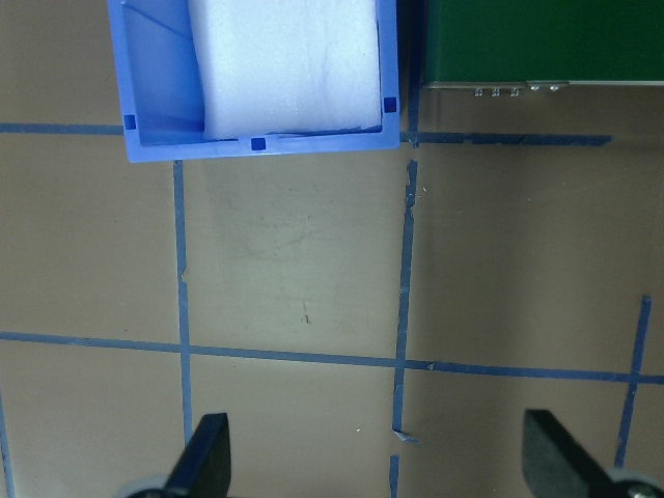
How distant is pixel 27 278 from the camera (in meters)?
0.54

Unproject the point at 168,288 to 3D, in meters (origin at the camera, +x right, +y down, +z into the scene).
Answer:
(-0.182, 0.042, 0.527)

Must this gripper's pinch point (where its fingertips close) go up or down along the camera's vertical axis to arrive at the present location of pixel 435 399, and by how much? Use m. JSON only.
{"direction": "down", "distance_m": 0.105}

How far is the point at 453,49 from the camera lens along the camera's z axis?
1.251ft

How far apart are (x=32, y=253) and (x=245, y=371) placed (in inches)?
10.67

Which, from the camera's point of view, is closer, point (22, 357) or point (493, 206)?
point (493, 206)

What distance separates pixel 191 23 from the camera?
436 millimetres

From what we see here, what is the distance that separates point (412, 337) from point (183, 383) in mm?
265

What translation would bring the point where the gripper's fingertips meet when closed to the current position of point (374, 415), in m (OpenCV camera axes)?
(0.031, 0.125, 0.374)

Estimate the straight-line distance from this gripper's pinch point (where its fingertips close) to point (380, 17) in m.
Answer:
0.27

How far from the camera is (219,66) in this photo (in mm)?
442

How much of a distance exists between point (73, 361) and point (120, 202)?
201mm

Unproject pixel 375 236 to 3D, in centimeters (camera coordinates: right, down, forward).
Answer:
(4.1, -1.5, 49.2)

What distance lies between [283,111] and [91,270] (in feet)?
0.92

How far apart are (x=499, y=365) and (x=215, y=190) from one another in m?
0.35

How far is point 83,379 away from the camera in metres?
0.56

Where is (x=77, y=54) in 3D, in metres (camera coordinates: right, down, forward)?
(-0.260, -0.198, 0.484)

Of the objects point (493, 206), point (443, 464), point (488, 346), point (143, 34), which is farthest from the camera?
point (443, 464)

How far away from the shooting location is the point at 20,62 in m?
0.49

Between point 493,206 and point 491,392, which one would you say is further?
point 491,392

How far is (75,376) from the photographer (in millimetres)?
562

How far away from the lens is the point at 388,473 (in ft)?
1.80

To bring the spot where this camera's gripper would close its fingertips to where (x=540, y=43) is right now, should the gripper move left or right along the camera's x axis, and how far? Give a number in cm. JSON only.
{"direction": "right", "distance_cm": 14.7}

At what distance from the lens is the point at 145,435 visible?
1.869 ft

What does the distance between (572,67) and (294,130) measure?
237mm

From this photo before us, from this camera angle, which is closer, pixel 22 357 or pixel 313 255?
pixel 313 255

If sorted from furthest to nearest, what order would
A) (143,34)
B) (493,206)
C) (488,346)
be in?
(488,346) > (493,206) > (143,34)
